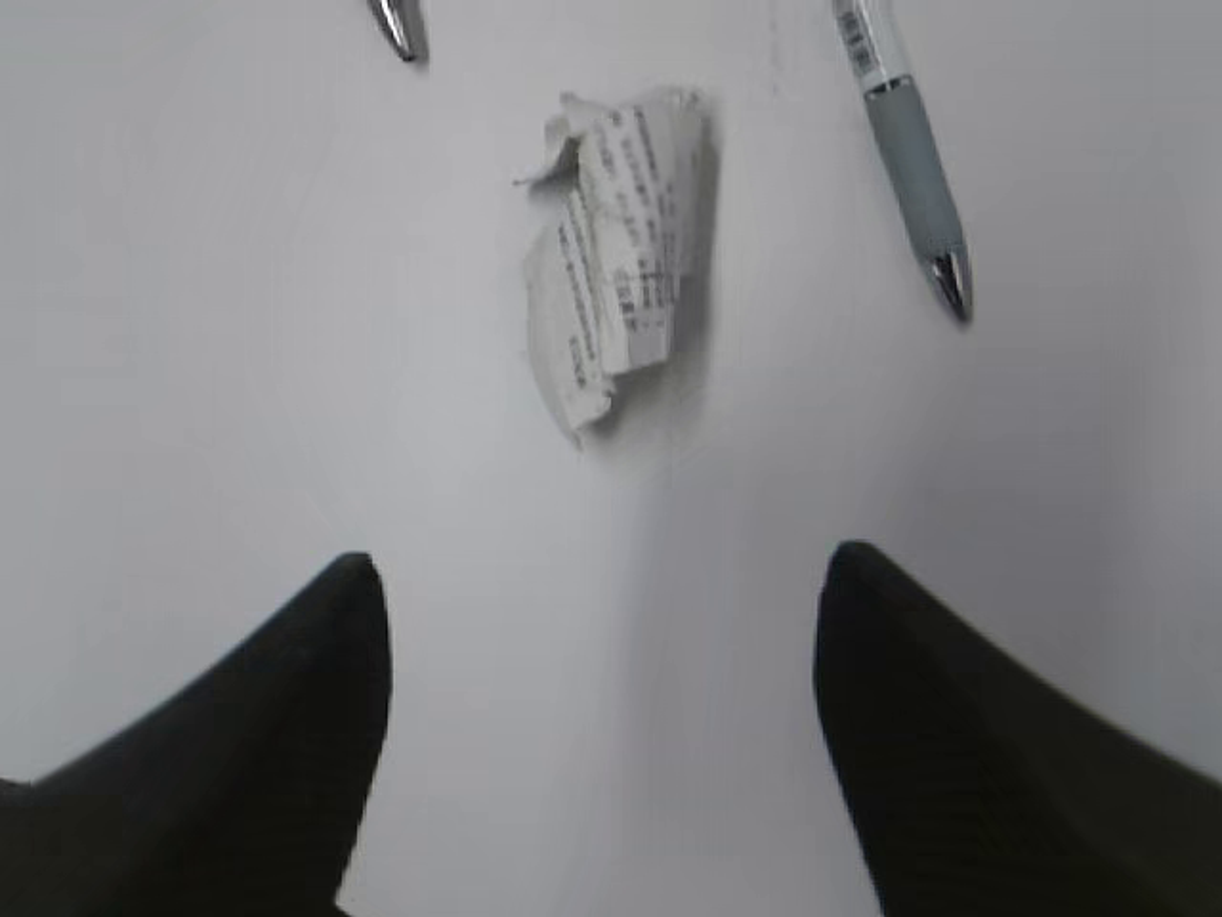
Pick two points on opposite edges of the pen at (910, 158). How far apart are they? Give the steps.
True size: about 1.1 cm
Opposite edges: (886, 167), (936, 150)
Apparent size = sqrt((936 - 886)^2 + (167 - 150)^2) = 53 px
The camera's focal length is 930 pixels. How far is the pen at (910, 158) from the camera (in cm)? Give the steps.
Distance = focal length * true size / apparent size = 930 * 1.1 / 53 = 19.3 cm
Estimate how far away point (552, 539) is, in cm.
23.0
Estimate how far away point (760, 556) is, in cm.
22.6
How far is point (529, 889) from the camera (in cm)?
23.9
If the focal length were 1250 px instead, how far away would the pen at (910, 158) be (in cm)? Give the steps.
Distance = focal length * true size / apparent size = 1250 * 1.1 / 53 = 25.9 cm
